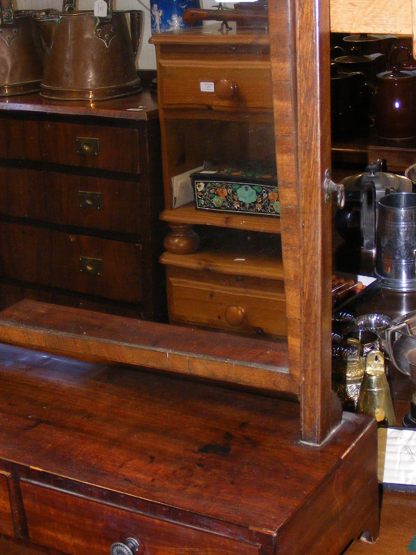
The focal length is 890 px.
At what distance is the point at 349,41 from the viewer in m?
2.39

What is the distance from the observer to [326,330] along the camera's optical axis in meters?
0.90

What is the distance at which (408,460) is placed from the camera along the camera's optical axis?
1.11 metres

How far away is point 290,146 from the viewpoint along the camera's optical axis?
0.84 metres

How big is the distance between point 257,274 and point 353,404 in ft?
0.98

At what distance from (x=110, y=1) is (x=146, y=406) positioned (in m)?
0.44

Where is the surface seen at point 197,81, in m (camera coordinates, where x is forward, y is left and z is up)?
(0.91, 0.01, 0.20)

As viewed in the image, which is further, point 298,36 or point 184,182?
point 184,182

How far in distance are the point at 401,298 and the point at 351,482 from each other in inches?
27.8

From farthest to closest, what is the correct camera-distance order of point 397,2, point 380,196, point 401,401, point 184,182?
point 380,196 → point 401,401 → point 184,182 → point 397,2

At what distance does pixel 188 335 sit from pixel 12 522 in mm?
277

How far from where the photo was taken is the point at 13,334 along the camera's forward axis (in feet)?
3.65

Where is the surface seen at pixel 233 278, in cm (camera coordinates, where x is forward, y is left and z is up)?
(96, -3, 0)

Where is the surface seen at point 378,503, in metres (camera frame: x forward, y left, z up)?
(1.03, -0.19, -0.26)

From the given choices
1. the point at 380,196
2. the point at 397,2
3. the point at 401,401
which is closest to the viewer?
the point at 397,2

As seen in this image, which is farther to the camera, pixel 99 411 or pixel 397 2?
pixel 99 411

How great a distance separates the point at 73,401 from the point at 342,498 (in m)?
0.32

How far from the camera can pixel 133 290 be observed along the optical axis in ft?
3.44

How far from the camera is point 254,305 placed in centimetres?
95

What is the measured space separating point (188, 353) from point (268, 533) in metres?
0.26

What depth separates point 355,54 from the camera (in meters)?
2.38

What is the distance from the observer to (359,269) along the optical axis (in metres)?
1.78

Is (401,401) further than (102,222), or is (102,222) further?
(401,401)
